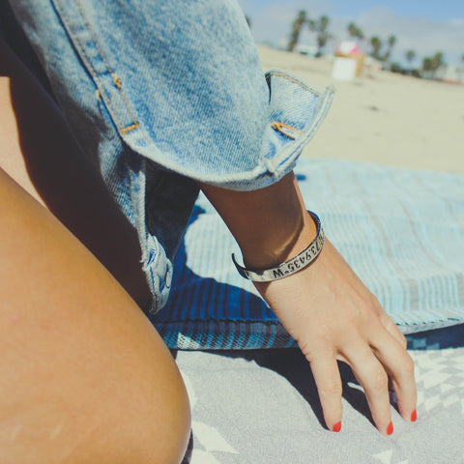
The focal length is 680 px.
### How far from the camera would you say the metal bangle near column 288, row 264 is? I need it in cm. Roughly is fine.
47

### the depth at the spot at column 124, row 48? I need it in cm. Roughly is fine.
40

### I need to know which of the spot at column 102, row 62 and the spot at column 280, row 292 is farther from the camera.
spot at column 280, row 292

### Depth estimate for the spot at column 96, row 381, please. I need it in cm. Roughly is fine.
39

